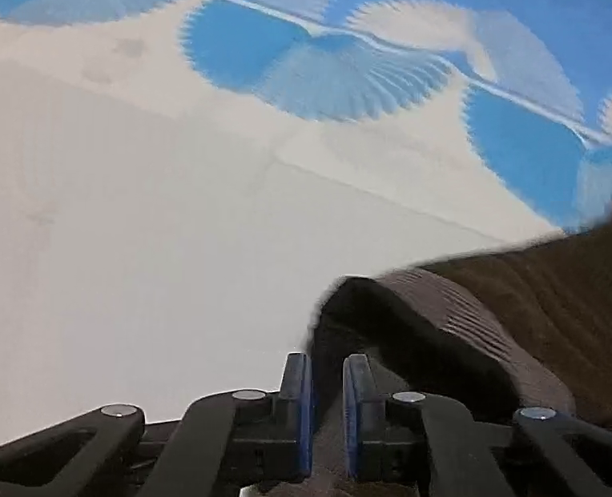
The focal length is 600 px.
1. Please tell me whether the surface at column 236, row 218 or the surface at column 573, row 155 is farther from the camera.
Seen from the camera, of the surface at column 236, row 218 and the surface at column 573, row 155 the further one is the surface at column 573, row 155.
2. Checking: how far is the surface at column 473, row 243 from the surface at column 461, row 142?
Between the surface at column 473, row 243 and the surface at column 461, row 142, the distance is 11.8 cm.
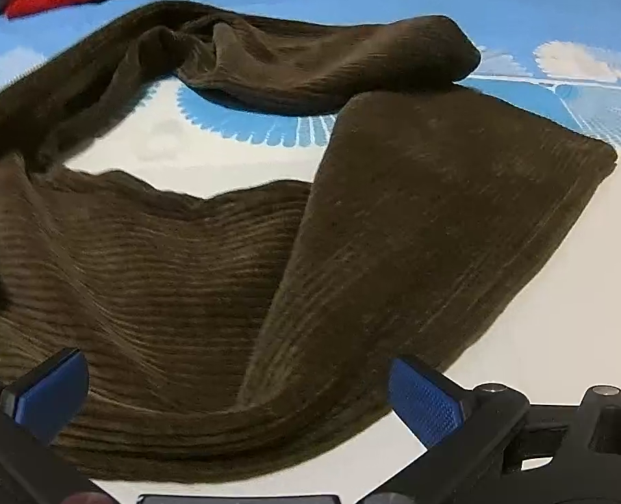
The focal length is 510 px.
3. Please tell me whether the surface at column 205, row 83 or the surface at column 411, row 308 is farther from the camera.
Seen from the camera, of the surface at column 205, row 83 and the surface at column 411, row 308 the further one is the surface at column 205, row 83.
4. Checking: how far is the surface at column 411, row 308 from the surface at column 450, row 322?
Between the surface at column 411, row 308 and the surface at column 450, row 322, the distance is 2.5 cm.
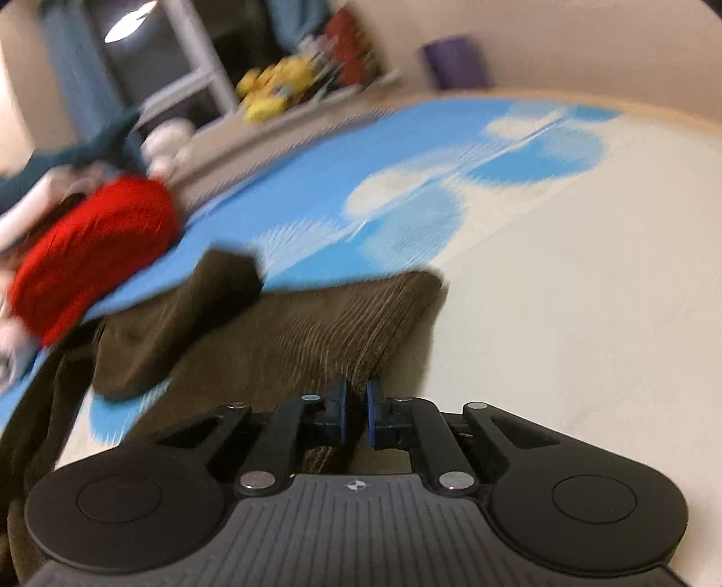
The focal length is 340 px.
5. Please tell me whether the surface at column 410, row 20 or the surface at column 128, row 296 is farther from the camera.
Seen from the camera, of the surface at column 410, row 20 and the surface at column 128, row 296 the further one is the surface at column 410, row 20.
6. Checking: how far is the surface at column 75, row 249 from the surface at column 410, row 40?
Between the surface at column 75, row 249 and the surface at column 410, row 40, the distance is 139.5 cm.
